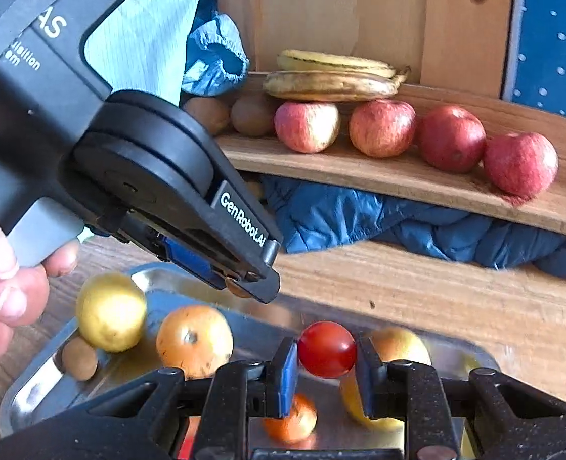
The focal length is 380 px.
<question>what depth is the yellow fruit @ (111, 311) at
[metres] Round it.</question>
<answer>0.23 metres</answer>
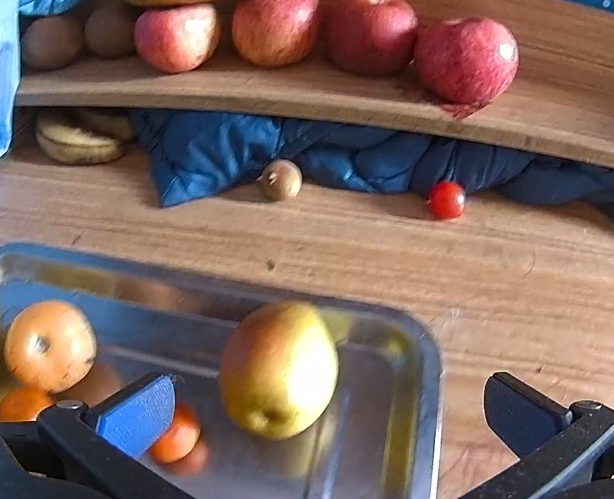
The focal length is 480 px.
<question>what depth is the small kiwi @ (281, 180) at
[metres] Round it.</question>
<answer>0.32 metres</answer>
